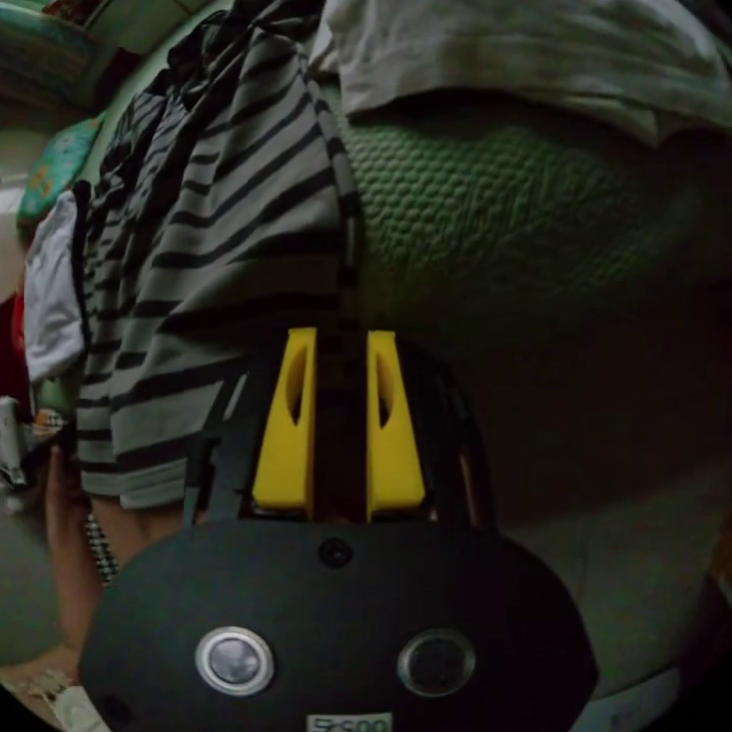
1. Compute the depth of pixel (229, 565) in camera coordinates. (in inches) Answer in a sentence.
From the viewpoint of this photo, pixel (229, 565) is 1.7 in away.
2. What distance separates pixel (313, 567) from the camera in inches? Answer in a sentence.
From where the picture was taken, pixel (313, 567) is about 1.8 in away.
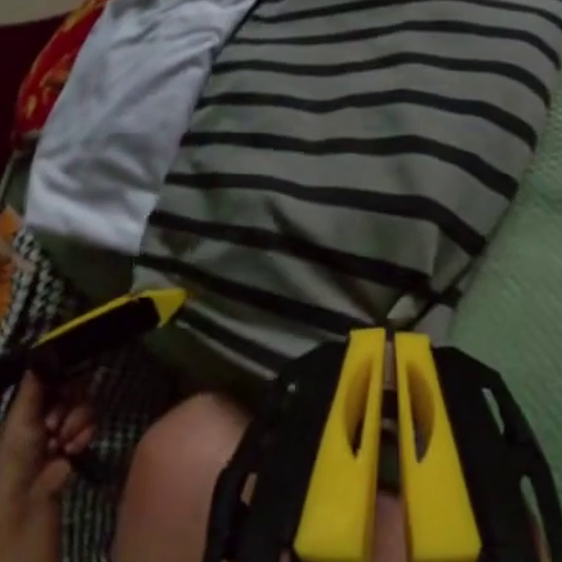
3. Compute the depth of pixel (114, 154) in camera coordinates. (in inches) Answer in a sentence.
From the viewpoint of this photo, pixel (114, 154) is 16.7 in away.
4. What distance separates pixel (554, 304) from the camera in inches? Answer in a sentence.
From where the picture was taken, pixel (554, 304) is about 6.2 in away.
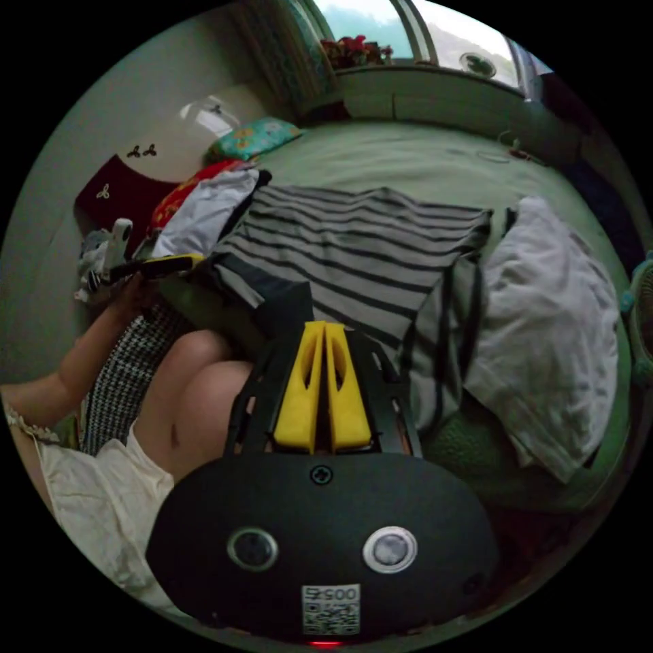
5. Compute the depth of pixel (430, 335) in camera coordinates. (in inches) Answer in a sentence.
From the viewpoint of this photo, pixel (430, 335) is 8.5 in away.
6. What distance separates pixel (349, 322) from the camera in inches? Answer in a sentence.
From where the picture was taken, pixel (349, 322) is about 10.1 in away.
